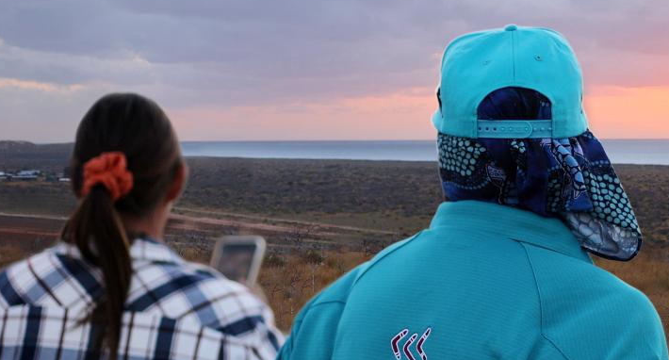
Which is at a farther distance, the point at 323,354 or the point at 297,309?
the point at 297,309

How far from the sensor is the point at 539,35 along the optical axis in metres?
1.32

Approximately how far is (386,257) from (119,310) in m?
0.70

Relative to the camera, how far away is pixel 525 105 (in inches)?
49.6

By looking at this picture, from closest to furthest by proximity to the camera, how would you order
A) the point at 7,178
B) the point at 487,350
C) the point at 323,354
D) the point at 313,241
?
the point at 487,350
the point at 323,354
the point at 313,241
the point at 7,178

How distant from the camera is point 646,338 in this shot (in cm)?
105

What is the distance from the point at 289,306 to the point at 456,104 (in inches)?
311

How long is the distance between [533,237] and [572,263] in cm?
8

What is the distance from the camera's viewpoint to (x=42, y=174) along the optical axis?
45.1 meters

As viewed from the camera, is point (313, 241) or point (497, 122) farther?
point (313, 241)

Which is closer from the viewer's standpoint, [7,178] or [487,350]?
[487,350]

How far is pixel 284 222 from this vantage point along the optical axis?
3226cm

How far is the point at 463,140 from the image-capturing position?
1.31 m

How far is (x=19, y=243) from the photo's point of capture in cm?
1996

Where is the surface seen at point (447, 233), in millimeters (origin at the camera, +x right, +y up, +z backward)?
(178, -84, -1284)

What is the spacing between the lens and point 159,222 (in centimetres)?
198

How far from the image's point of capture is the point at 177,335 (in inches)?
70.7

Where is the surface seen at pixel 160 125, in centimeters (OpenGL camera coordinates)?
(-40, 13, -197)

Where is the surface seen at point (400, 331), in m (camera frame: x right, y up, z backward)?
(0.10, -0.23, -1.22)

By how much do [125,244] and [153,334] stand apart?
0.66 feet

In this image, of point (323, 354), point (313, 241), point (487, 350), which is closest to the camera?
point (487, 350)

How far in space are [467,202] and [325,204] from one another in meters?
43.7

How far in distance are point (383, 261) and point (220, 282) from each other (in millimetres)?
653
